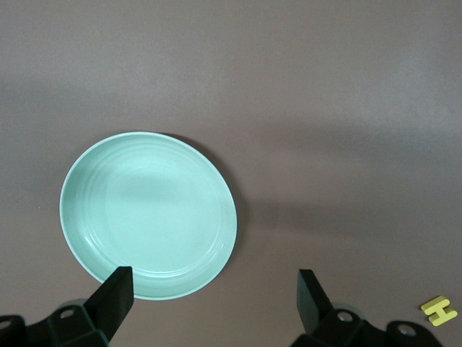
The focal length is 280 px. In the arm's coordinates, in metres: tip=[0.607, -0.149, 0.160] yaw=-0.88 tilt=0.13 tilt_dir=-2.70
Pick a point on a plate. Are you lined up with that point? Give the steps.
Plate: pixel (146, 205)
Going straight down, the gripper lands at: (227, 205)
Offset right in the image: about -0.097 m
Offset up in the image: about -0.006 m
Image right, in the arm's axes = (cos(yaw), sin(yaw)) = (cos(-0.88), sin(-0.88)) = (0.637, -0.771)
Image up, in the arm's axes = (-sin(yaw), cos(yaw)) = (0.771, 0.637)
Move = offset right * image right + offset up * image up = -0.097 * (0.637, -0.771) + (-0.006) * (0.771, 0.637) = (-0.066, 0.071) m
Target = tip + move = (0.607, -0.149) + (-0.066, 0.071) = (0.541, -0.078) m
Length of the move = sqrt((-0.066)^2 + 0.071^2) = 0.097 m
Lined up (within 0.02 m)? 0.097 >= 0.02, so no
